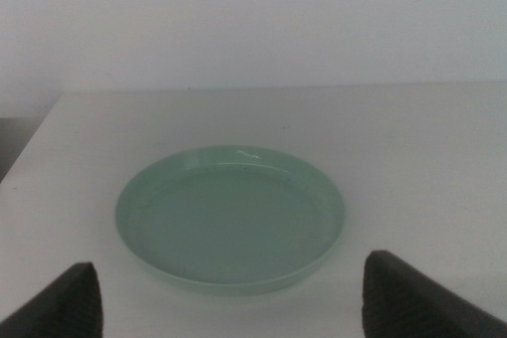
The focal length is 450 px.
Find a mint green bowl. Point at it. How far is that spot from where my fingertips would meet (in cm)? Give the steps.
Where the fingertips would meet: at (235, 291), depth ≈ 11.9 cm
Mint green bowl: at (231, 208), depth ≈ 39.5 cm
Ahead = object depth − fingertip depth = 39.5 − 11.9 = 27.6 cm
Right of the fingertips ≈ 0.6 cm
Down from the fingertips ≈ 0.0 cm
Distance = √(ahead² + right² + down²) = √(27.6² + 0.6² + 0.0²) = 27.6 cm
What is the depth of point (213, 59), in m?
0.614
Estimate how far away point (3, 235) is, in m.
0.372
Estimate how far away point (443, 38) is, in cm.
59.7
